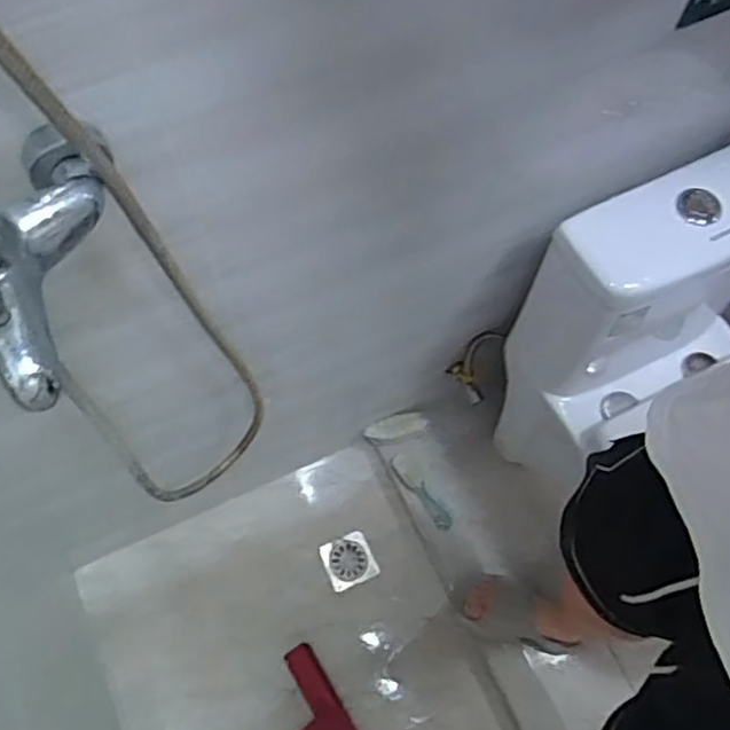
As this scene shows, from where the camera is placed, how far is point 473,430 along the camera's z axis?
5.342 feet

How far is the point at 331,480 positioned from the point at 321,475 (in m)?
0.028

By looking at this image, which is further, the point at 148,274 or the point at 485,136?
the point at 485,136

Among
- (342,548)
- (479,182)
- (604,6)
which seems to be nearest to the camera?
(604,6)

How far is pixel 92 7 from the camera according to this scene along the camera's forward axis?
0.417 meters

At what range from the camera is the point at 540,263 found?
112.8 centimetres

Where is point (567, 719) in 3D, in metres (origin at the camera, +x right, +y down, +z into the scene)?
(0.376, 0.659, 1.353)

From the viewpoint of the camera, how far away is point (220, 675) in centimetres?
137.5

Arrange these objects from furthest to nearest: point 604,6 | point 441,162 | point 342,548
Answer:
point 342,548 > point 441,162 > point 604,6

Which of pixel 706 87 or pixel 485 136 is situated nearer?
pixel 485 136

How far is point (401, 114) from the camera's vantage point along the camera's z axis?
66.5 cm

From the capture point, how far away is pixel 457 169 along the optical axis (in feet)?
2.723

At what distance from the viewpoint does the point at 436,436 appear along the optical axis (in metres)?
1.567

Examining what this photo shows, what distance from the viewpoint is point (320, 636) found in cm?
142.7

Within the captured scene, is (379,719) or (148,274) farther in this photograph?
(379,719)

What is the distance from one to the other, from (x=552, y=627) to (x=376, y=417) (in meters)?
0.525

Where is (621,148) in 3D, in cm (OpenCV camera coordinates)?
(35.7, -30.2, 98.6)

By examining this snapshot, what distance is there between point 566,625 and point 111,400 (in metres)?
0.969

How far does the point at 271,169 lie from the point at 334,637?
3.531 feet

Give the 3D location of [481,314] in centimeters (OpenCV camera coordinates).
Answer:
(20.1, -8.8, 122.7)

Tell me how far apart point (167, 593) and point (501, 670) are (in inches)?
26.54

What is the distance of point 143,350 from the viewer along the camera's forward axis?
81.2cm

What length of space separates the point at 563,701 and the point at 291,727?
20.32 inches
